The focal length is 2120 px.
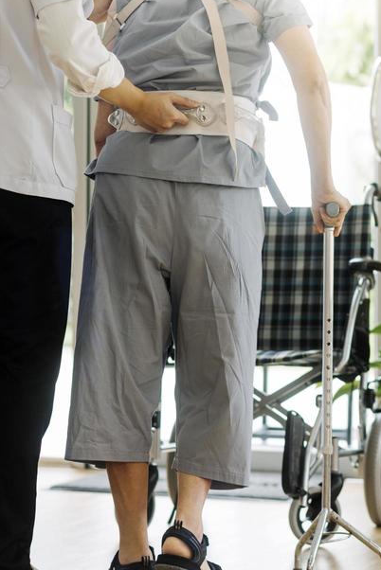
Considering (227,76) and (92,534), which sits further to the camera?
(92,534)

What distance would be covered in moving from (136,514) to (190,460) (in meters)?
0.19

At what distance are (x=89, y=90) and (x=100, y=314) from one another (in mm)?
541

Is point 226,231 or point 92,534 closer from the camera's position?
point 226,231

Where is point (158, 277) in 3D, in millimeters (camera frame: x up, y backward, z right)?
(14, -4093, -61)

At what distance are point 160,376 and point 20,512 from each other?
19.1 inches

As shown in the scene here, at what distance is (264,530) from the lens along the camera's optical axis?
558 cm

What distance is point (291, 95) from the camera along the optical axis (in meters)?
7.72

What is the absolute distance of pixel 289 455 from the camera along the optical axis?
15.7ft

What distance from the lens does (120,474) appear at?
413 centimetres

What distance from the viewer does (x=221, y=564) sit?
483 cm

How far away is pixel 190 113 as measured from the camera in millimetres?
4047

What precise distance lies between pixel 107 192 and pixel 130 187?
0.08 meters

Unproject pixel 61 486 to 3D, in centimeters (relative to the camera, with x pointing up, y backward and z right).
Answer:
(-64, -680, -41)

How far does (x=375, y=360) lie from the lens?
6951mm

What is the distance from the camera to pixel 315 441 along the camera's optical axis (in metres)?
5.18

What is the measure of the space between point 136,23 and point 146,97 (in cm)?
31

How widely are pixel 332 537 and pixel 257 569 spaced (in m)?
0.47

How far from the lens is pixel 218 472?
13.1 feet

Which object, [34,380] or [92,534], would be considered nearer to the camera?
[34,380]

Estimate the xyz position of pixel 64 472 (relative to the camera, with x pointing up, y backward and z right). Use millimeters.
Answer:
(-653, -7409, -438)
